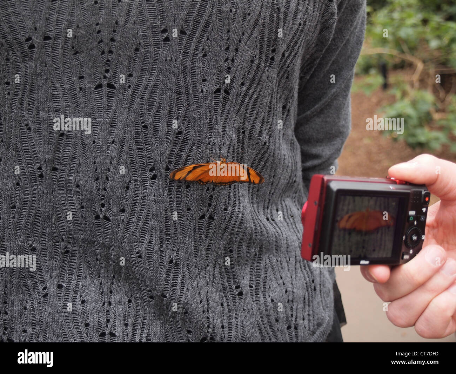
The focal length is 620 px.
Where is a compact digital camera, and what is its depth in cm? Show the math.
Location: (364, 219)
Opposite edges: (302, 218), (425, 220)
Apparent span = √((425 − 302)² + (220 − 218)²) = 123 px
Real span ≈ 10.0 cm
Depth = focal length × real span ÷ apparent span = 620 × 10.0 ÷ 123 = 50.4 cm
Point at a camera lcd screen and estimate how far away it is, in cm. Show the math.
Location: (364, 226)
Opposite edges: (331, 249), (400, 199)
Apparent span = √((400 − 331)² + (249 − 199)²) = 85 px
Real span ≈ 6.9 cm
Depth = focal length × real span ÷ apparent span = 620 × 6.9 ÷ 85 = 50.3 cm
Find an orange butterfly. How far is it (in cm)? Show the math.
Location: (218, 173)
Opposite edges: (169, 174), (261, 176)
Apparent span = √((261 − 169)² + (176 − 174)²) = 92 px
Real span ≈ 7.6 cm
Depth = focal length × real span ÷ apparent span = 620 × 7.6 ÷ 92 = 51.2 cm
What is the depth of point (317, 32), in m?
0.54
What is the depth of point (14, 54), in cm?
46.7
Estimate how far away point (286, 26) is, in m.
0.51
